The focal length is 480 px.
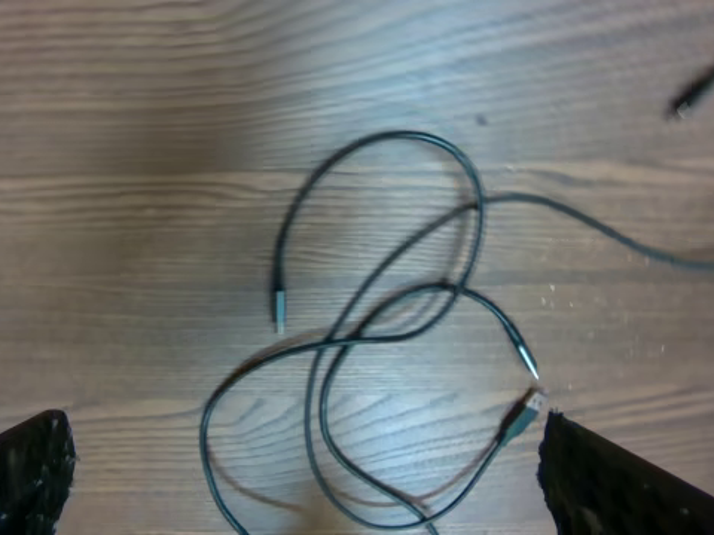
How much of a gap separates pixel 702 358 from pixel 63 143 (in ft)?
1.516

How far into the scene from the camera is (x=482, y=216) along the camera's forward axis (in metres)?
0.313

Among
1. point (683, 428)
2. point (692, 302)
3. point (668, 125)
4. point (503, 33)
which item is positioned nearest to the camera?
point (503, 33)

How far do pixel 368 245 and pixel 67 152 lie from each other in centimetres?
20.0

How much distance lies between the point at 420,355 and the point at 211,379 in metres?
0.150

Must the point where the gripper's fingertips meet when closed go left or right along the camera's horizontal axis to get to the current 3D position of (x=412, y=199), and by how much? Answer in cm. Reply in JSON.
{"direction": "right", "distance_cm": 4.5}

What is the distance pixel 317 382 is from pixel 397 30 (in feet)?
0.775

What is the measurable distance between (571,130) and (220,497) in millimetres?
362

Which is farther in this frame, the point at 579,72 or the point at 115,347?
the point at 115,347

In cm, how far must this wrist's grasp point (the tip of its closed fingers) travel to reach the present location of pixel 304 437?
28.3

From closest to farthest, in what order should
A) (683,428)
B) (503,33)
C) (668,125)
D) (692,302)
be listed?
(503,33) < (668,125) < (692,302) < (683,428)

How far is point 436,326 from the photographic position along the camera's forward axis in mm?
343

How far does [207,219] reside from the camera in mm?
306

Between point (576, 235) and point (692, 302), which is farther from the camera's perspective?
point (692, 302)

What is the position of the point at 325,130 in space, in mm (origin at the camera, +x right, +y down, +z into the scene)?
(-20, -85, 298)

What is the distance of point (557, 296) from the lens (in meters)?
0.345

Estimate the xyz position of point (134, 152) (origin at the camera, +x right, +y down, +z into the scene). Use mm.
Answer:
(-139, -72, 290)

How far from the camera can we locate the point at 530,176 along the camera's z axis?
0.319 metres

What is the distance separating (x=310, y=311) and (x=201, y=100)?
152mm

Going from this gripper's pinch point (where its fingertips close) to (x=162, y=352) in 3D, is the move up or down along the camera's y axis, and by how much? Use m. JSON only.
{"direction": "down", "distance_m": 0.027}

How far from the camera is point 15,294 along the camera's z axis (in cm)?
30.8

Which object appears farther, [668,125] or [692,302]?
[692,302]

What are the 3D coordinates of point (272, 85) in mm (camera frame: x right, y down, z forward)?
(-51, -110, 288)

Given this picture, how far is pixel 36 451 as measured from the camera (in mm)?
78

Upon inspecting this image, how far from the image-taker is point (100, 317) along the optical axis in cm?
31.8

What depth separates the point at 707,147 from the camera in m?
0.324

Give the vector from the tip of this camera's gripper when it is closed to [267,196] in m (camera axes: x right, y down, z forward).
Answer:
(-0.048, -0.079, 0.211)
